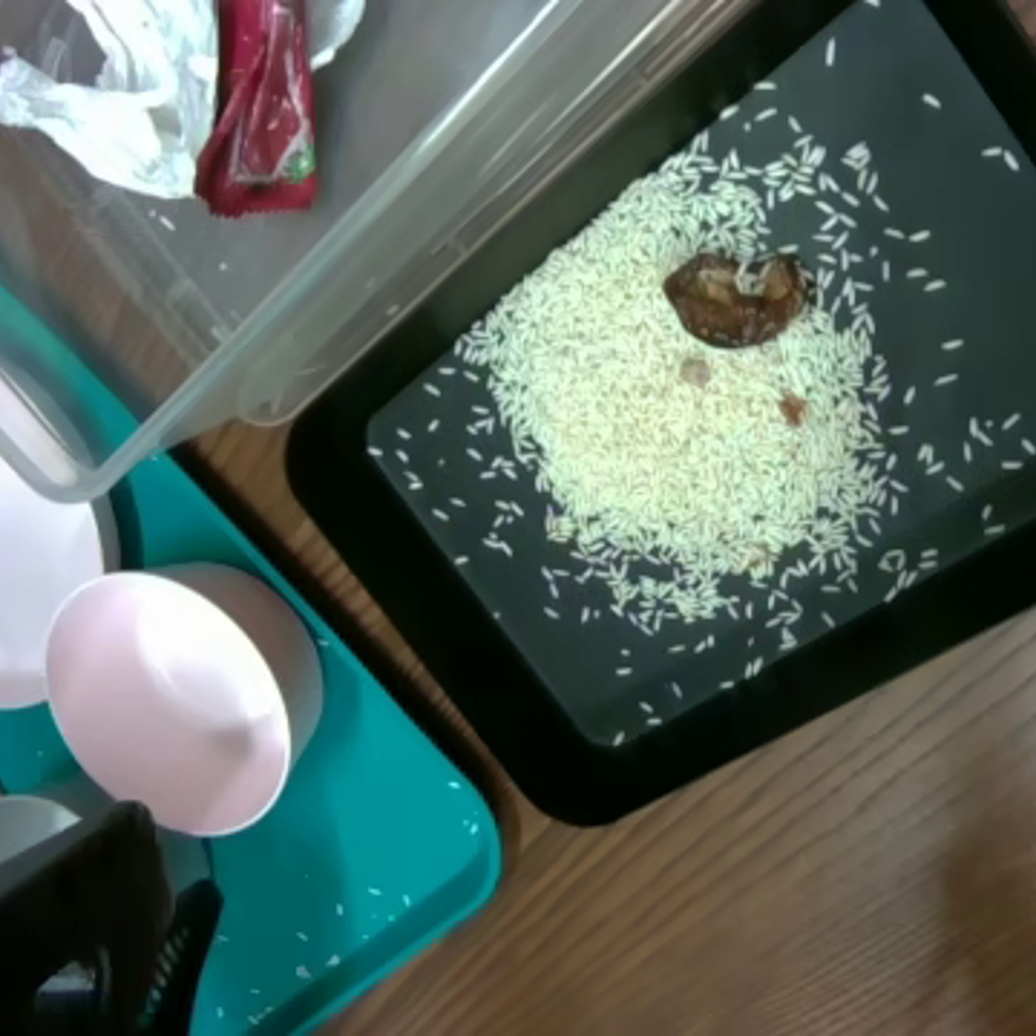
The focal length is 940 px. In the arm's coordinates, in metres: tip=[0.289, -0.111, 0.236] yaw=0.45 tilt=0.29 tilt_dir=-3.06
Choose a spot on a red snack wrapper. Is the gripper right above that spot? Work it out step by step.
Red snack wrapper: at (254, 174)
Going straight down, the gripper lands at: (803, 400)
Offset right in the image ≈ -0.187 m
Offset up in the image ≈ 0.072 m
Image right, in the arm's axes = (cos(yaw), sin(yaw)) = (cos(0.45), sin(0.45)) = (0.900, 0.435)
Image up, in the arm's axes = (-sin(yaw), cos(yaw)) = (-0.435, 0.900)
Move = offset right · image right + offset up · image up = -0.187 · (0.900, 0.435) + 0.072 · (-0.435, 0.900) = (-0.200, -0.017) m
Goal = tip + move = (0.289, -0.111) + (-0.200, -0.017) = (0.089, -0.128) m
Distance to move = √((-0.200)² + (-0.017)²) = 0.201 m
Lined up (within 0.02 m)? 0.201 ≥ 0.02, so no
